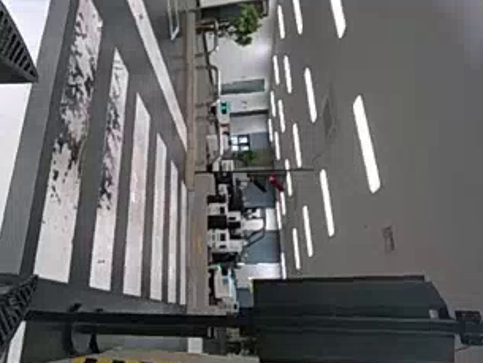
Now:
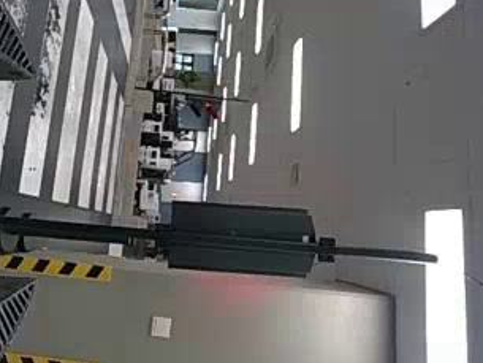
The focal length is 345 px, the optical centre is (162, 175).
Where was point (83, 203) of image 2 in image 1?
[155, 295]
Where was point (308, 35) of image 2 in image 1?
[366, 94]
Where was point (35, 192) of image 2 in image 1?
[106, 286]
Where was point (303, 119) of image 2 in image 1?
[382, 177]
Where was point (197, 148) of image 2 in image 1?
[267, 225]
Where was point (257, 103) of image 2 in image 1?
[324, 170]
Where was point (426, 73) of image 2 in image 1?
out of view
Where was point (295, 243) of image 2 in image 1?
[421, 320]
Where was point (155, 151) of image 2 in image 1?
[224, 233]
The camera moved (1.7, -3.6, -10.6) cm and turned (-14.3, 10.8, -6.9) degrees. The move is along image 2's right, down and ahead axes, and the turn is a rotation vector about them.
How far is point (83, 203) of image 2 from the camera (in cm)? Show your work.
Match in image 1: (155, 295)
Lens distortion: small
With the camera's turn undone = (155, 295) rotated by (14.3, -10.8, 6.9) degrees = (82, 201)
Disparity in y = 201 - 203 = -2 px, too small to triangulate
Depth ~ 451.2 cm
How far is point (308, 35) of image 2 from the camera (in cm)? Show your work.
Match in image 1: (366, 94)
Lens distortion: small
With the camera's turn undone = (366, 94) rotated by (14.3, -10.8, 6.9) degrees = (311, 30)
Disparity in y = 30 - 35 = -5 px, too small to triangulate
Depth ~ 455.9 cm
